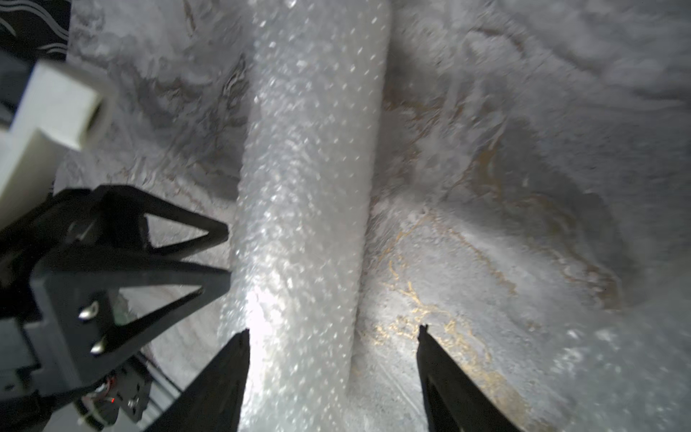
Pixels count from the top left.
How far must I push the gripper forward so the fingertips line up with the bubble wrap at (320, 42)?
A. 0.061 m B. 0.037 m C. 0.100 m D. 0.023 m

C. 0.100 m

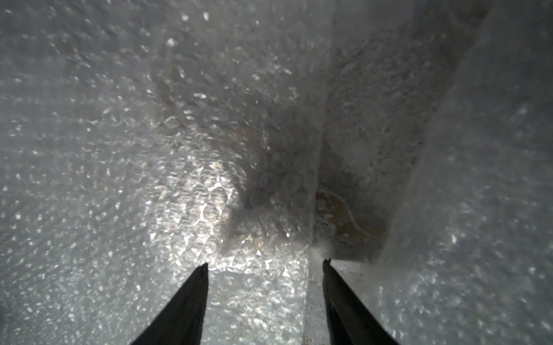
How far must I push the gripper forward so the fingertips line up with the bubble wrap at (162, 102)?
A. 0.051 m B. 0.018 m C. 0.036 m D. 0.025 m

C. 0.036 m

